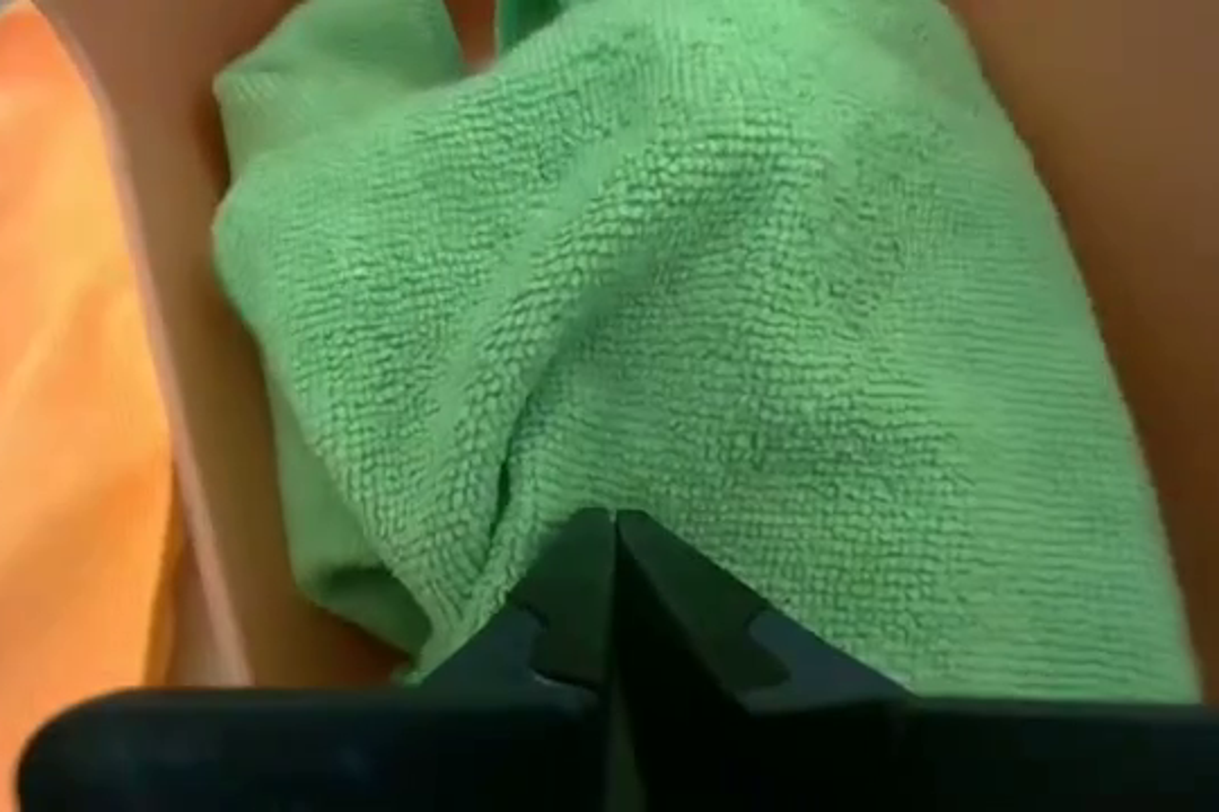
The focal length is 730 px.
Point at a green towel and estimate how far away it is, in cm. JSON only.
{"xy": [540, 508], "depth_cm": 10.6}
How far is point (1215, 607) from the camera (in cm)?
14.3
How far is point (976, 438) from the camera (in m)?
0.114
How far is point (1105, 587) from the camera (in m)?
0.112
